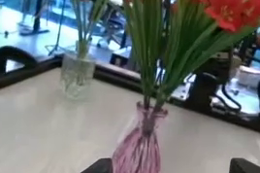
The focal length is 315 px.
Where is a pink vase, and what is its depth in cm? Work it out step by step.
Pixel: (140, 152)
Edges: (118, 143), (160, 158)
Apparent size = sqrt((160 - 118)^2 + (158 - 143)^2) = 45 px
Physical size ≈ 5.3 cm
Distance = focal length * physical size / apparent size = 315 * 5.3 / 45 = 37.1 cm
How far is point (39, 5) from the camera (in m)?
4.51
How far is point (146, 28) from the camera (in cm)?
31.0
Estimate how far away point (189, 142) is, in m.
0.58
